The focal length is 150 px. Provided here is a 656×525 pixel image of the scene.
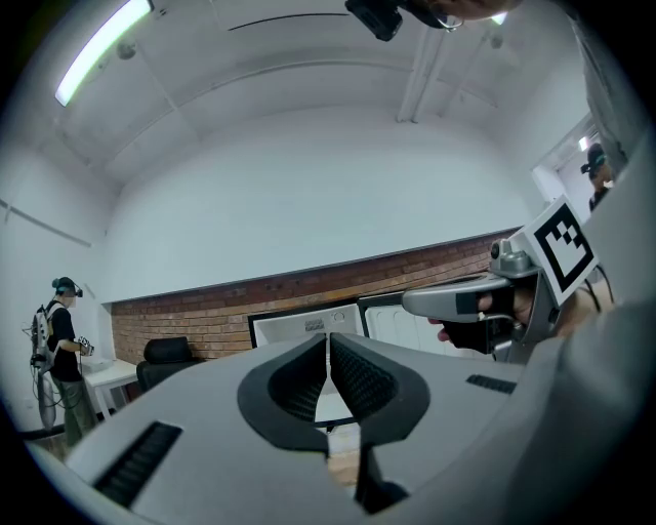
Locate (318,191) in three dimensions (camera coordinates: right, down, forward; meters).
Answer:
(-0.059, -0.452, 0.952)

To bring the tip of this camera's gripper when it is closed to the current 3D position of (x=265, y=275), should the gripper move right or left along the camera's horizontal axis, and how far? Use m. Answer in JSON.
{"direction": "left", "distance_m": 0.349}

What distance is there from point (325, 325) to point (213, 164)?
1.533 m

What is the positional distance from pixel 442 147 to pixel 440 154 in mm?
168

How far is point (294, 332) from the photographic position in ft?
2.230

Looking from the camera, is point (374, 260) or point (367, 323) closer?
point (367, 323)

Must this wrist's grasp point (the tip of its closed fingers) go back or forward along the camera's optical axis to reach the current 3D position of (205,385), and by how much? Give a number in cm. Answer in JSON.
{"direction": "back", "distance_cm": 6.7}

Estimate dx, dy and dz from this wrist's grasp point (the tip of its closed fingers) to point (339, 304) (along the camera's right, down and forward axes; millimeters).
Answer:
(34, 92, 396)

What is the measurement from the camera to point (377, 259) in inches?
39.15

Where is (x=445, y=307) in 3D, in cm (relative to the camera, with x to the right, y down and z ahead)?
(10.6, 4.1, 11.6)

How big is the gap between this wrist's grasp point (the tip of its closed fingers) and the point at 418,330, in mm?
292

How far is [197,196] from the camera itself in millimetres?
956

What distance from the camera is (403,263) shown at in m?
0.991

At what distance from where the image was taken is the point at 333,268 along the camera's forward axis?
38.47 inches

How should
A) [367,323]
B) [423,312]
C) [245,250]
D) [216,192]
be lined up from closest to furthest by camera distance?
1. [423,312]
2. [367,323]
3. [245,250]
4. [216,192]

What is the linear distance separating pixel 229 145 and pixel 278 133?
477mm

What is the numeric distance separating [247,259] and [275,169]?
0.679m

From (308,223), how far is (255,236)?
0.326 m

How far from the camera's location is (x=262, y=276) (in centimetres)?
82.6

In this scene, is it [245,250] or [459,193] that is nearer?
[245,250]

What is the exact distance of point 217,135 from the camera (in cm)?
113.5

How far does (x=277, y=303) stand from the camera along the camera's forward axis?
3.026ft

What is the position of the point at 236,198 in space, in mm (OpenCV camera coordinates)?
(-631, -434, 941)

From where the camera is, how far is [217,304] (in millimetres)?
915

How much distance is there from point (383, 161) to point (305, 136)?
0.673m

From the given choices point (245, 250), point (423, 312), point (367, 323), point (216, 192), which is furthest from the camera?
point (216, 192)
